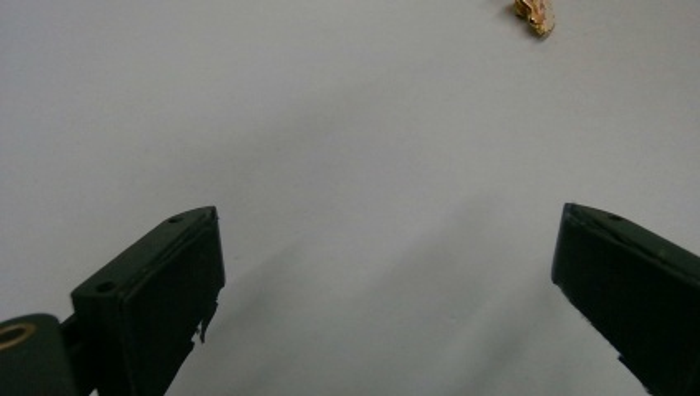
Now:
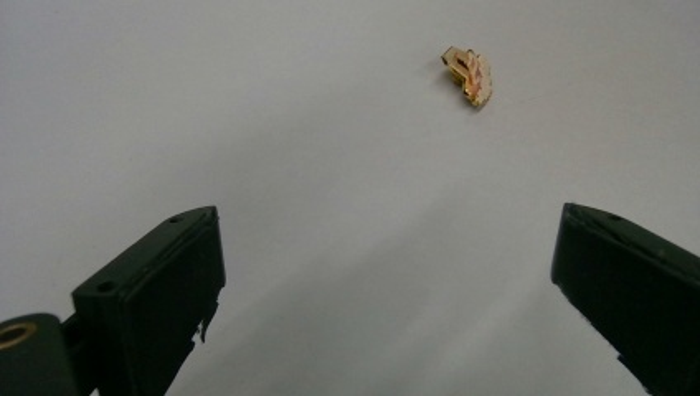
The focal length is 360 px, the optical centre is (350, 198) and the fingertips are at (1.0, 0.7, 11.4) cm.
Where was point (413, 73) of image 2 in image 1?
[475, 6]
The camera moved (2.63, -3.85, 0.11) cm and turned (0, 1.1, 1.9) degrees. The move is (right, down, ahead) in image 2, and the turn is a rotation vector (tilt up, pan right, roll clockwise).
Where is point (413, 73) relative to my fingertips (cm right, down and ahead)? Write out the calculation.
Same point in image 1: (475, 6)
Lens distortion: small
Corrected for the turn = (475, 6) rotated by (0, -1.1, -1.9) degrees = (461, 3)
Disparity in y = 3 - 73 = -70 px
Pixels from centre = 3 - 198 = -195 px
Depth = (focal length * move down - pixels from centre * move ahead) / disparity = (360 * (-3.85) - (-195) * 0.11) / (-70) = (-1386 - (-21.45)) / (-70) = -1364.55 / (-70) = 19.5 cm
Right of the camera = (x - centre x) * depth / focal length = (413 - 350) * 19.5 / 360 = 3.4 cm
Down from the camera = (y - centre y) * depth / focal length = (73 - 198) * 19.5 / 360 = -6.8 cm
Offset = (right, down, depth) - fingertips = (3.4, -6.8, 19.5) - (1.0, 0.7, 11.4) = (2.4, -7.5, 8.1) cm
Would the fingertips close on that exact spot? no
